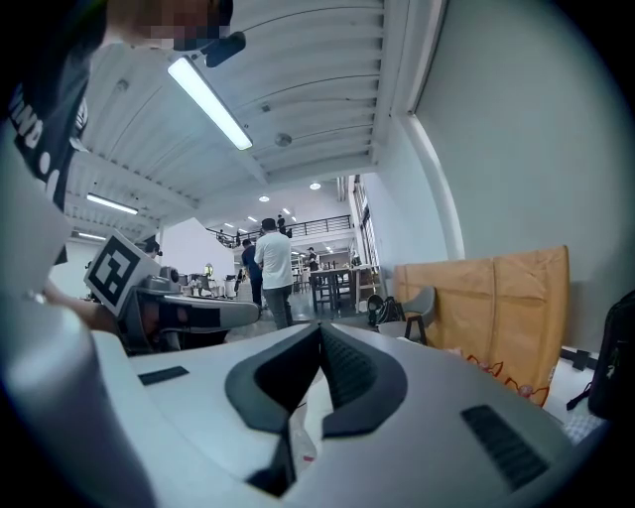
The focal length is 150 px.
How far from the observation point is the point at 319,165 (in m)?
2.381

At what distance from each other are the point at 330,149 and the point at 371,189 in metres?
1.294

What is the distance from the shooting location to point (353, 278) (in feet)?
8.876

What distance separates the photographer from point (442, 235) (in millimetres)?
1014

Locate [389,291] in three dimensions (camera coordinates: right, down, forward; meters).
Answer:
(1.103, 0.653, 2.175)

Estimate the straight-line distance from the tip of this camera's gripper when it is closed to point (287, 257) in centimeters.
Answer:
174.9

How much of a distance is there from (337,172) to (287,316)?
2.337 m

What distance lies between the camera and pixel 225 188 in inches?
102.95

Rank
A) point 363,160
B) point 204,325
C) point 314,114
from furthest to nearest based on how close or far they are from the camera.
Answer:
1. point 363,160
2. point 314,114
3. point 204,325

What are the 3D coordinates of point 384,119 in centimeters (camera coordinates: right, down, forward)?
(79.6, -158.8, 139.1)

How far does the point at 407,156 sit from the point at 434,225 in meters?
0.793

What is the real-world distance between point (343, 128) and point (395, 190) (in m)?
1.105

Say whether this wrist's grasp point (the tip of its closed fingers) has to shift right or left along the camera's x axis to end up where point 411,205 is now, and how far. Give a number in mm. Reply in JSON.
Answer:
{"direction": "right", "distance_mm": 1021}

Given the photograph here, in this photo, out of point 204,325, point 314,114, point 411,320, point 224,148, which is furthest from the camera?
point 224,148

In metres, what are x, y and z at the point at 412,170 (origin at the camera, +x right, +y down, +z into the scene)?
(0.947, -0.811, 1.272)

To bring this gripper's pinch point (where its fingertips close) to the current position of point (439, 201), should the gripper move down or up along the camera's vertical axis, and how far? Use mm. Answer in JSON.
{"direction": "up", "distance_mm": 453}

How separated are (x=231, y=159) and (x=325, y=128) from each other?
4.872 ft

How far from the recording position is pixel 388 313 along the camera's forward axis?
1.748 metres

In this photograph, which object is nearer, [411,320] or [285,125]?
[411,320]

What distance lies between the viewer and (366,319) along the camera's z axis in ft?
6.698

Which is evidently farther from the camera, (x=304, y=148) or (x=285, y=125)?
(x=304, y=148)

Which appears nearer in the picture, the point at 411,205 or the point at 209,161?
the point at 411,205

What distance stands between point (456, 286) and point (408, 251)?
0.928 meters

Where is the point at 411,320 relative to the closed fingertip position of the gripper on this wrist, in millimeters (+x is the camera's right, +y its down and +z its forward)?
(712, 494, 869)

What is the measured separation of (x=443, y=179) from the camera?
1.022 meters

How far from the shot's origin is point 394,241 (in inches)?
85.03

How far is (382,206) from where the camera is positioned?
8.126ft
